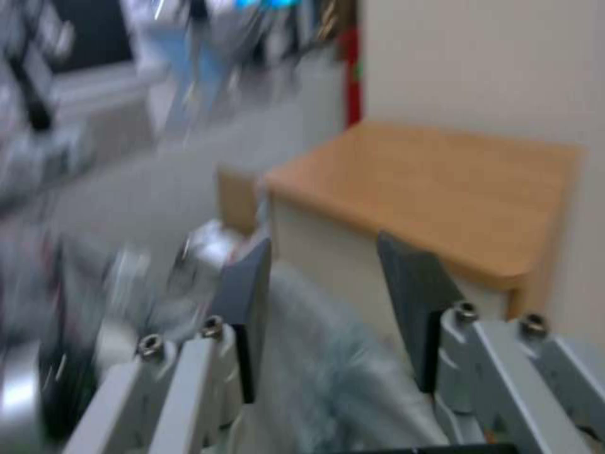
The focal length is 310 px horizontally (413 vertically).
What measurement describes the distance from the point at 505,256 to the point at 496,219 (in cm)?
6.7

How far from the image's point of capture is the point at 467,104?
0.60 meters

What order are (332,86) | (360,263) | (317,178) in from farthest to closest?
(332,86) > (317,178) > (360,263)

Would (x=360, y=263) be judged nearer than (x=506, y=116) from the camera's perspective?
Yes

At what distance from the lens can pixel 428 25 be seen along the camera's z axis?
23.79 inches

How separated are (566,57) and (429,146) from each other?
22.4 centimetres

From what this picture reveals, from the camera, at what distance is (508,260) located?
12.25 inches

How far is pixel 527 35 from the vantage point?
1.675 ft

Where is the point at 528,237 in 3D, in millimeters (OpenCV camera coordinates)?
(248, 7, 336)

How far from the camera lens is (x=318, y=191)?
0.51m

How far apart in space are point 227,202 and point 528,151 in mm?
1040

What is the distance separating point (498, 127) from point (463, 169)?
16.4 cm

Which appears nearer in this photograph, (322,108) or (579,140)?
(579,140)

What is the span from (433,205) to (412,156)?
165mm

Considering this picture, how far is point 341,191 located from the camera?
1.622 ft

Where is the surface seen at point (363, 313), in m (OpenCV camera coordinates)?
(0.092, 0.097, 0.466)

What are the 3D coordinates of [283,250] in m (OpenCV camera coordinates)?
(-0.036, 0.030, 0.551)

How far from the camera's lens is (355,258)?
440 mm

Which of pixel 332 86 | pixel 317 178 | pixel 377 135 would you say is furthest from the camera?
pixel 332 86

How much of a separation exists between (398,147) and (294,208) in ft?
0.80

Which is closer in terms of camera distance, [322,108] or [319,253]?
[319,253]

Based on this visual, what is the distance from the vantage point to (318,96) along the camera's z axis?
113.0cm

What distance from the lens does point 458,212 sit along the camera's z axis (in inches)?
15.63
